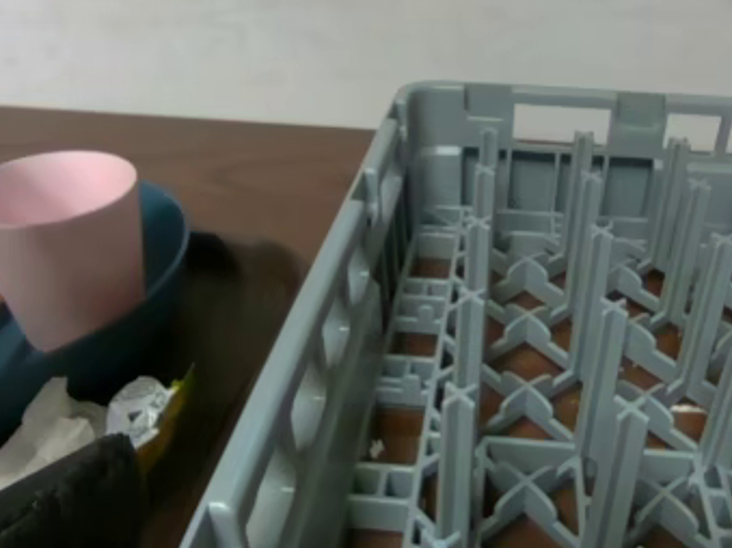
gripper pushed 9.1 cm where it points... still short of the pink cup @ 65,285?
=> yep
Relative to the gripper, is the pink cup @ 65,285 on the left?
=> yep
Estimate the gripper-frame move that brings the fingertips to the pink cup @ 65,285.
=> left 18.1 cm, then down 7.8 cm, then forward 20.0 cm
